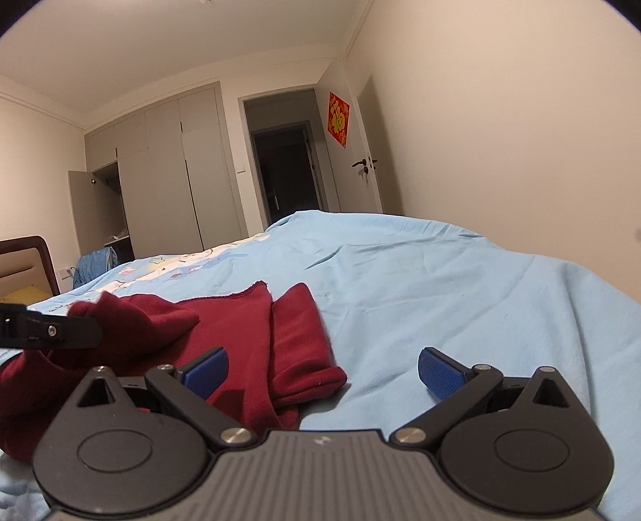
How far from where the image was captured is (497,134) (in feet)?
3.92

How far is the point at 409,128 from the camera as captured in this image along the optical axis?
2.00 metres

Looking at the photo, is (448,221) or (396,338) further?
(448,221)

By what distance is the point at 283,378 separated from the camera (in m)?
0.14

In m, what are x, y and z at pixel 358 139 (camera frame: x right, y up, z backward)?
(0.266, 1.095, -2.168)

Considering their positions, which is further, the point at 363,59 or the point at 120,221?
the point at 120,221

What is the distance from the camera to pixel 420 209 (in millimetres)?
2231

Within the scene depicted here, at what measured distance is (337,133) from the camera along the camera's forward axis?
2487mm

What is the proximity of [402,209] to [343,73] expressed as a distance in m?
1.30

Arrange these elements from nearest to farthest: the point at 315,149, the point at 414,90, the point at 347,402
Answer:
the point at 347,402, the point at 414,90, the point at 315,149

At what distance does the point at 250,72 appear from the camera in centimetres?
257.9

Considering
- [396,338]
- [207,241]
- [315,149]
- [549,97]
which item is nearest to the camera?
[396,338]

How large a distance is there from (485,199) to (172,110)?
3.11 m

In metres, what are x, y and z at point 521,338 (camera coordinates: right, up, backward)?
(0.109, -0.034, -0.136)

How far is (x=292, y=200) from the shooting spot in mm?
4378

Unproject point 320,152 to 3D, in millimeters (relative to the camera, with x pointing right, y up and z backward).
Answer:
(-59, 1793, -3978)

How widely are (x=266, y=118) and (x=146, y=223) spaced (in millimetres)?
2145

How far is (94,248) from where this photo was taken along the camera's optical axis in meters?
2.55

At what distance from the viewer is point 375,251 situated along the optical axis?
1.423 feet

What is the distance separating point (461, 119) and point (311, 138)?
3.05 m

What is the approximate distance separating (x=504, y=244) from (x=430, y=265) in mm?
1424

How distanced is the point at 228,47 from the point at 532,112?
285.1cm

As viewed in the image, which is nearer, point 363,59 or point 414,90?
point 414,90
